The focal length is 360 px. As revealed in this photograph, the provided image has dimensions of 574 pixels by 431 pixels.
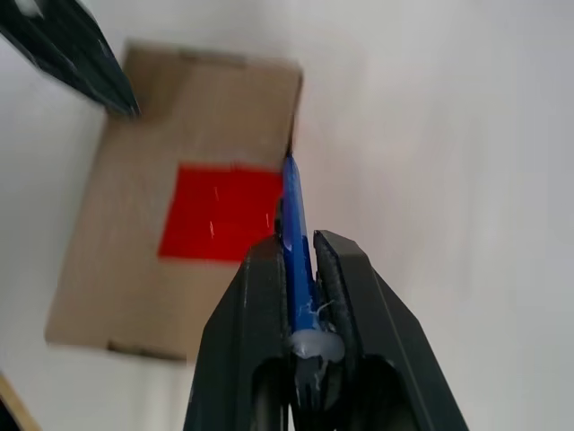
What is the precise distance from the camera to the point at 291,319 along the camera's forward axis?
6.3cm

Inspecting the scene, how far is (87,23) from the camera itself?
5.59 inches

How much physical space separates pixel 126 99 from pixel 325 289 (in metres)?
0.119

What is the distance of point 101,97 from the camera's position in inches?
5.57

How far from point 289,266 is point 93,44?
0.424 ft

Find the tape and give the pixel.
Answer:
(220, 225)

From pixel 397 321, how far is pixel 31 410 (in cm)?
21.3

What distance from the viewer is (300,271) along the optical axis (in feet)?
0.241

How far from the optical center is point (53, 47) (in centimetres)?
13.6

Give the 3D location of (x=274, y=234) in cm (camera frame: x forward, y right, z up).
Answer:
(8.9, -0.1, -0.5)

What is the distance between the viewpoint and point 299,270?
0.242 ft

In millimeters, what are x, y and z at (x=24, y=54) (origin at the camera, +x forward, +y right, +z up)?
(139, -101, 63)

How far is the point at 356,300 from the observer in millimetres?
63

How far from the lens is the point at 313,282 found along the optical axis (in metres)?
0.073
